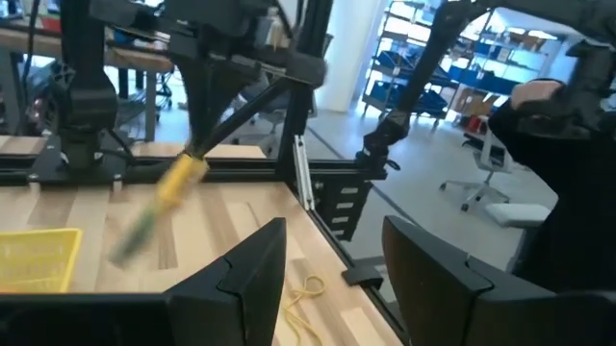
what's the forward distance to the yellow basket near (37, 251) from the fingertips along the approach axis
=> About 0.181 m
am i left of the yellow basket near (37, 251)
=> No
